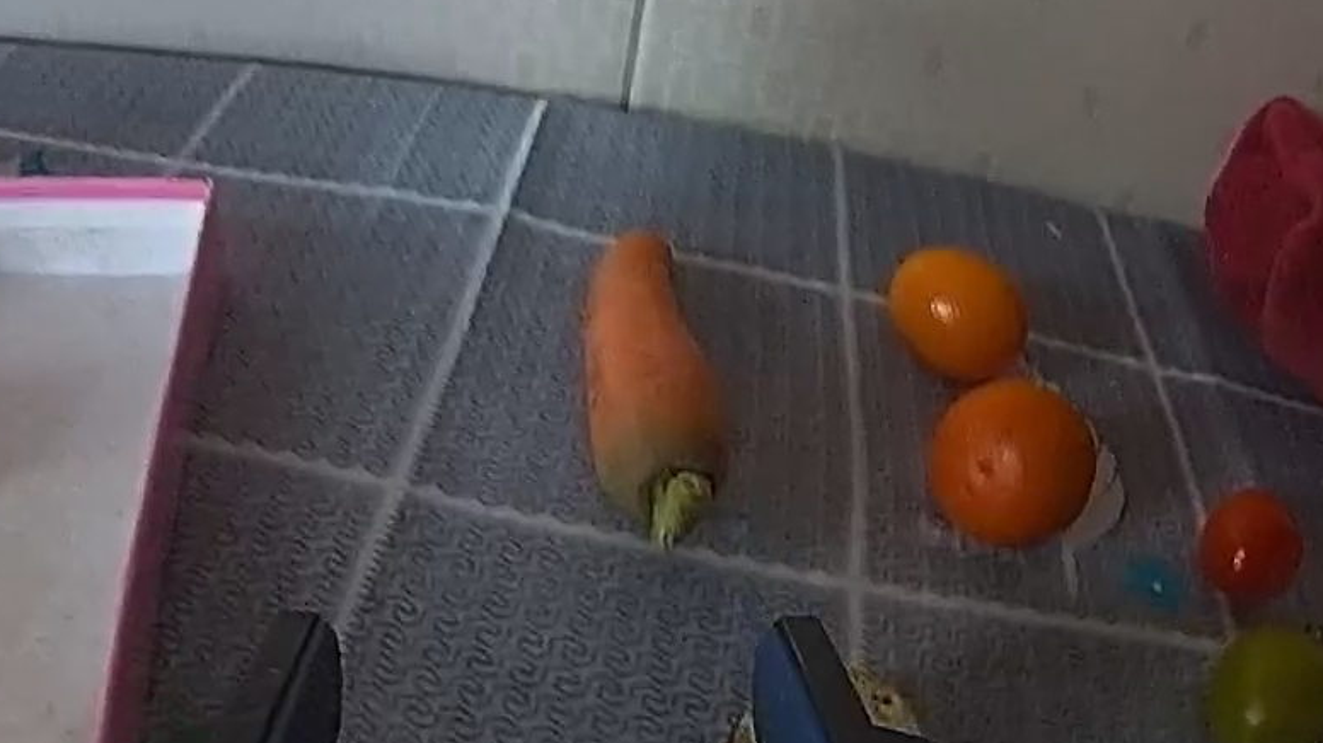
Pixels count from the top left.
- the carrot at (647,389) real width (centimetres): 2.9
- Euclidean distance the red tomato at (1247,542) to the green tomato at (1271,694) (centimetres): 5.0
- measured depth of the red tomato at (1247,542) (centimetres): 21.4
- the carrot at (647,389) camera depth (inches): 8.8
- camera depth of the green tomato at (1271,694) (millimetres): 176
